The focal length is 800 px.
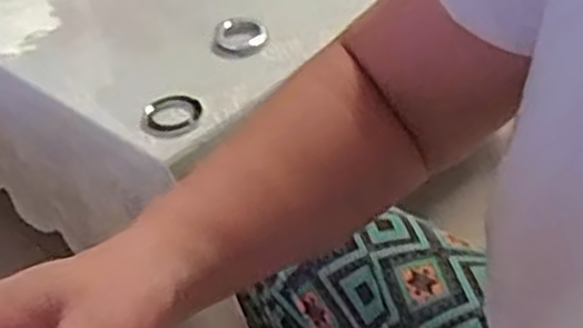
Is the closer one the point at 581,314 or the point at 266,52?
the point at 581,314

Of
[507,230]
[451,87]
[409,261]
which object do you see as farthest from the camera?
[409,261]

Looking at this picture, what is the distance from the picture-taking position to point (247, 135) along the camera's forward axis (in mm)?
391

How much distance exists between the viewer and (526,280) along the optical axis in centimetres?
32.4

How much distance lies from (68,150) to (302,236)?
1.990ft

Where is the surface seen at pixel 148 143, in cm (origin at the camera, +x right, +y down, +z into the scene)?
(-14.5, -2.0, 81.7)

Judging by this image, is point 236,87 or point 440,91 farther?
point 236,87

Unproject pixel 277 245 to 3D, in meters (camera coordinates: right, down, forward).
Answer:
(-0.007, 0.038, 0.379)

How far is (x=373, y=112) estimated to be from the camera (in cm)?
41.7

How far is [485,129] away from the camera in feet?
1.399

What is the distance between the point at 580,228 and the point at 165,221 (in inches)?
6.41

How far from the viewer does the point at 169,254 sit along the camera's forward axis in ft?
1.041

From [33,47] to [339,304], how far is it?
540 millimetres

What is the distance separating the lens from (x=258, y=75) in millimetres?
889

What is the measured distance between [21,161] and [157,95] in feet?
0.991

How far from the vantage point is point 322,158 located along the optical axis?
400 millimetres

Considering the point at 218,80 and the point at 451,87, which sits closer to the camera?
the point at 451,87

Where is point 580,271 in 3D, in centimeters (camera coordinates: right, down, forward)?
(10.4, 3.9, 28.8)

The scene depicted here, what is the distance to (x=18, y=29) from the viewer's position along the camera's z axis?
101.8 cm

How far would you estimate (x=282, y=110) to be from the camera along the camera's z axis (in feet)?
1.324

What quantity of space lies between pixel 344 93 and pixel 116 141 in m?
0.478

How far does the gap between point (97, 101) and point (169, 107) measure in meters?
0.077

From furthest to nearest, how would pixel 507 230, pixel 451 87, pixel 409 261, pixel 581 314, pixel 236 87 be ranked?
pixel 236 87, pixel 409 261, pixel 451 87, pixel 507 230, pixel 581 314
